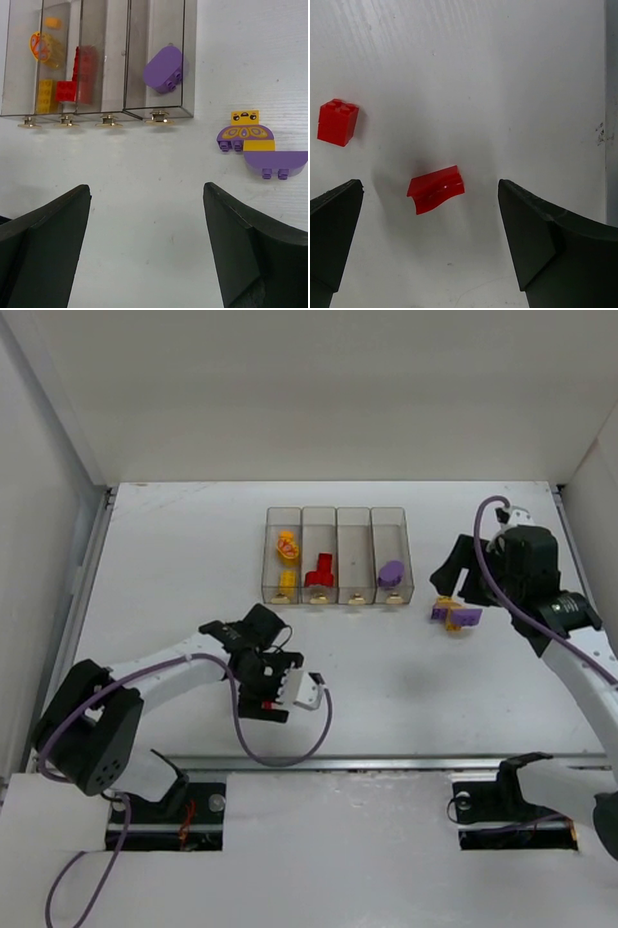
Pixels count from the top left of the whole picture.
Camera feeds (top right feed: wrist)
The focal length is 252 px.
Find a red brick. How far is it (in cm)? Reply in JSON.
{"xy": [337, 122], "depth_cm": 13.5}
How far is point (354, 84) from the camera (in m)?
0.139
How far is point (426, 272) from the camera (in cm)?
20.2
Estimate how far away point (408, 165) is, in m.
0.160
